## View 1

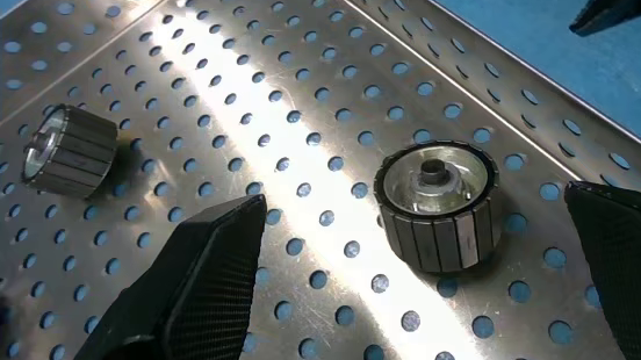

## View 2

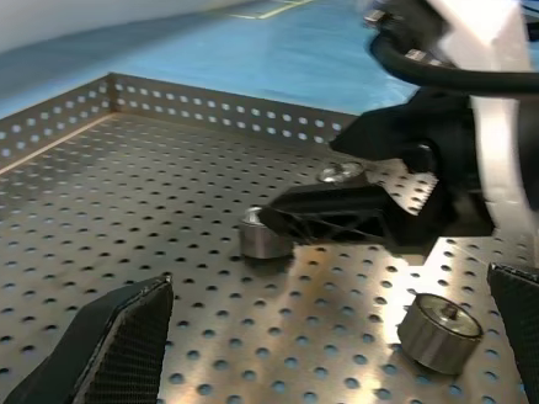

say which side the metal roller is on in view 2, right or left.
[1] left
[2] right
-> 2
